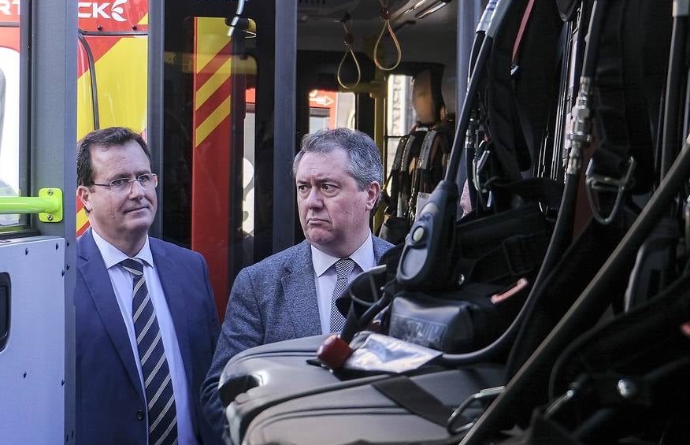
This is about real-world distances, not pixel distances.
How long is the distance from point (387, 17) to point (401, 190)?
1.53m

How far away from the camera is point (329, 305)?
117 inches

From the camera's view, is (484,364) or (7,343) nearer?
(484,364)

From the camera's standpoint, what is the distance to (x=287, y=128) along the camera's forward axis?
12.7 ft

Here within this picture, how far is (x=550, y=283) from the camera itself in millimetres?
1073

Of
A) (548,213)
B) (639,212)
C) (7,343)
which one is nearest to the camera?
(639,212)

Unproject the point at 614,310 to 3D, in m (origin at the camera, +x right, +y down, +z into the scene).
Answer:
(0.26, 0.09, 0.96)

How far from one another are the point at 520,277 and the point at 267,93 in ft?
9.13

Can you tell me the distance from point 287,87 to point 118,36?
3.15 feet

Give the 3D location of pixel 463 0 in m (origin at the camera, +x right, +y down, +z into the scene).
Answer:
(0.44, -0.82, 3.72)

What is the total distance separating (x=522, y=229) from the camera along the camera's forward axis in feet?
4.24

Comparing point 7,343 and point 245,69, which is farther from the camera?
point 245,69

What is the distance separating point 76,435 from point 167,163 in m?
1.39

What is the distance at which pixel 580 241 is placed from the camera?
3.51ft

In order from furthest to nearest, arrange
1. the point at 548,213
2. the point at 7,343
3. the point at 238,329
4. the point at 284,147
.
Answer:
1. the point at 284,147
2. the point at 238,329
3. the point at 7,343
4. the point at 548,213

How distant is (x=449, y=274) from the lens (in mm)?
1226

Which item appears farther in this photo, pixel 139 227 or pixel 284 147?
pixel 284 147

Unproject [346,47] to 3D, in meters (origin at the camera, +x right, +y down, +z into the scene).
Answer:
(0.01, -1.07, 6.10)

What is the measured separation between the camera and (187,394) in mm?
3053

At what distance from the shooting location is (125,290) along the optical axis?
3088mm

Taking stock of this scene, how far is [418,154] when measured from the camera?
19.6ft

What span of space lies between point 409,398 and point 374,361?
0.13 meters

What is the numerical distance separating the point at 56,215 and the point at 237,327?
0.63 meters
